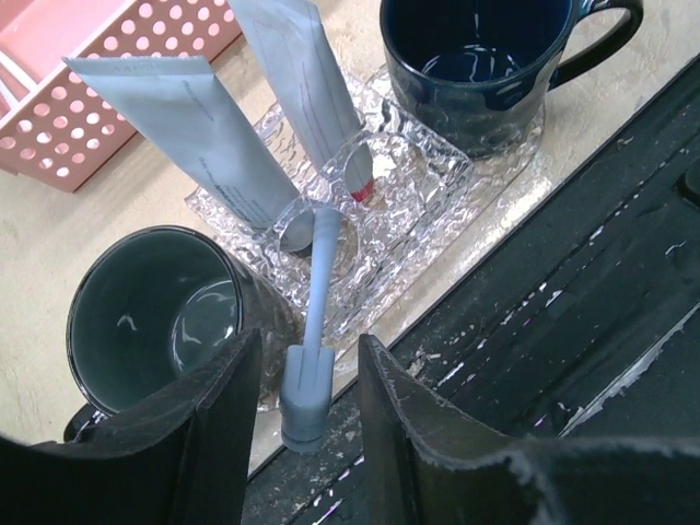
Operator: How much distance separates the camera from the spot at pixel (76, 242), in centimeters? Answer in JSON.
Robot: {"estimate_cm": 33.9}
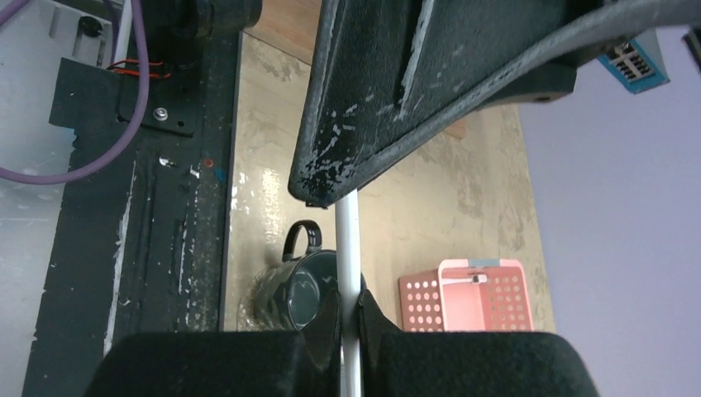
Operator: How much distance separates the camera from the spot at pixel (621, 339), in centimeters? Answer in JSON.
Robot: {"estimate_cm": 67.5}
